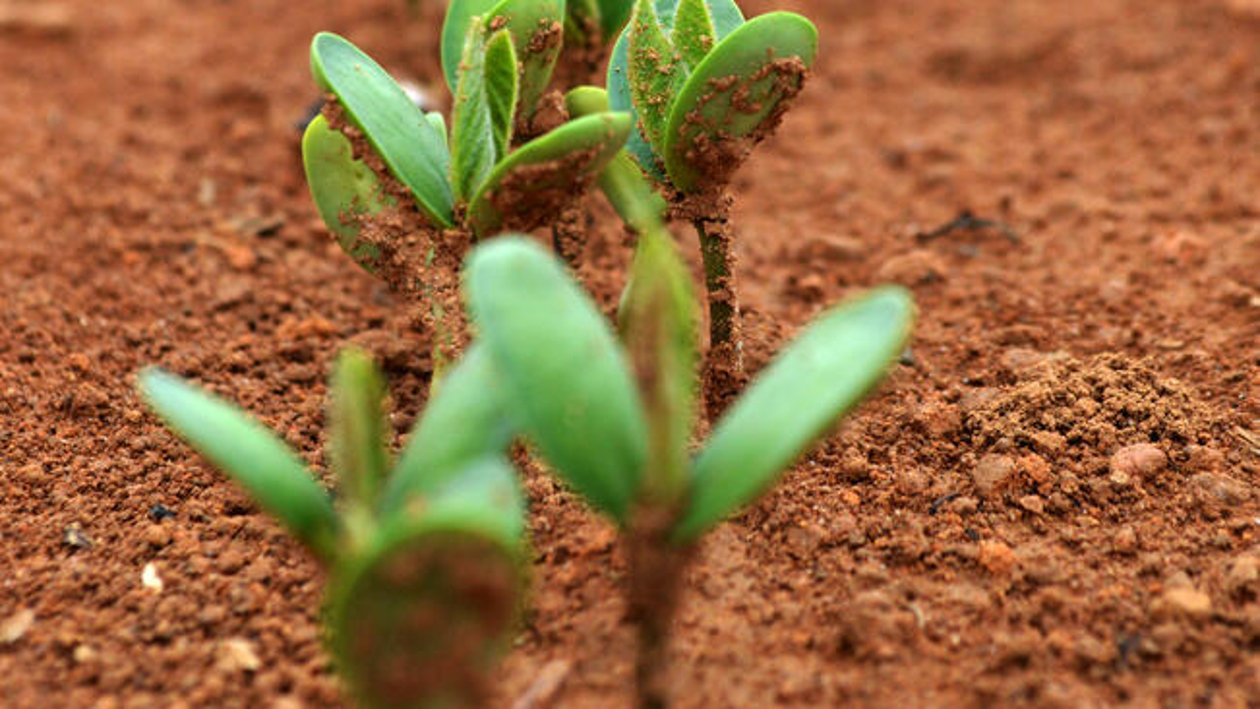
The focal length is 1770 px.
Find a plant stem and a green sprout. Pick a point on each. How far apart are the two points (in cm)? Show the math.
Plant stem: pixel (720, 314), depth: about 20.8 cm
Green sprout: pixel (438, 171), depth: about 19.3 cm
Difference in the image plane: about 3.5 cm
Depth difference = 20.8 - 19.3 = 1.5 cm
Total distance = sqrt(difference in the image plane^2 + depth difference^2) = sqrt(3.5^2 + 1.5^2) = 3.8 cm
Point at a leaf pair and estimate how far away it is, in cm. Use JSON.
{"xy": [655, 384], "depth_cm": 14.6}
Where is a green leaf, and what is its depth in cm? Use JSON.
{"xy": [560, 370], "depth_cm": 15.0}
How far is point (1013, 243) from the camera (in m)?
0.27
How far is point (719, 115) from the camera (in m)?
0.19
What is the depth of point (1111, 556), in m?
0.19
